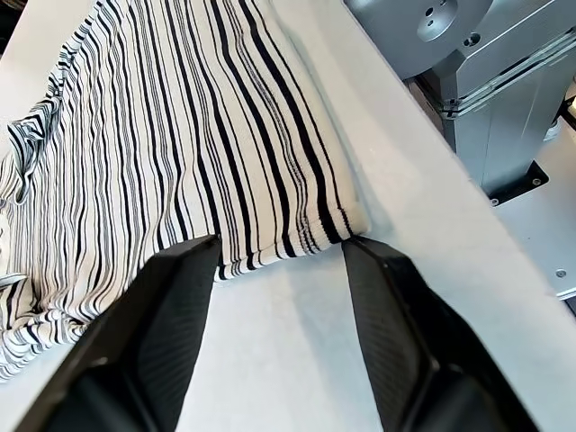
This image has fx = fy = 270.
Q: How far from the surface at x=387, y=190 is the surface at x=90, y=112?
A. 3.4 centimeters B. 29.9 centimeters C. 7.1 centimeters D. 14.5 centimeters
A: B
Q: Distance from camera: which is greater, the surface at x=181, y=235 or the surface at x=90, y=112?
A. the surface at x=181, y=235 B. the surface at x=90, y=112
A: B
Q: 6.4 centimeters — is the surface at x=296, y=260 closer than that to the camera?
A. Yes B. No
A: B
